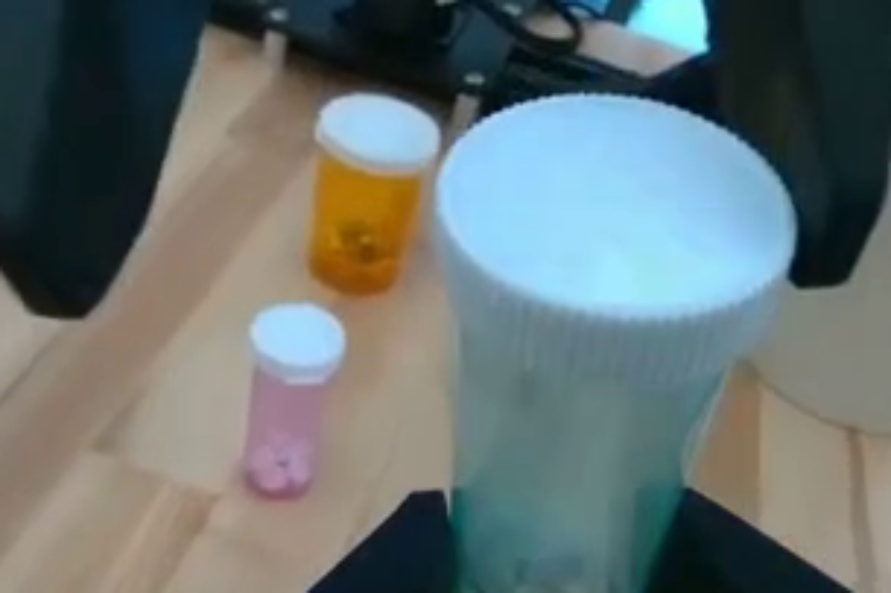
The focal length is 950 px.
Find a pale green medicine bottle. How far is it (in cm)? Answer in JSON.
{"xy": [576, 419], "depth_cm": 7.1}
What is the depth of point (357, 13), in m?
0.506
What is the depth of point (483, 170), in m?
0.071
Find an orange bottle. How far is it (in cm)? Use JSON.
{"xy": [366, 191], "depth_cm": 35.0}
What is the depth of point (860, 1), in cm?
7.1
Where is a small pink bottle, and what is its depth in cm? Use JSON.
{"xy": [290, 395], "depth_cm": 26.8}
